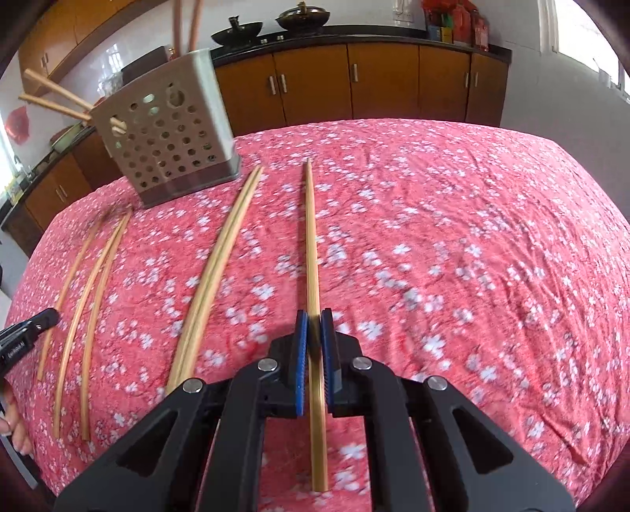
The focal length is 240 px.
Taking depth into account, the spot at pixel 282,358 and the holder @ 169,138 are 0.223 m apart.
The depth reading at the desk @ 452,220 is 0.169 m.
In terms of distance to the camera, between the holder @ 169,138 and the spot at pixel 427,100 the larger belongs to the spot at pixel 427,100.
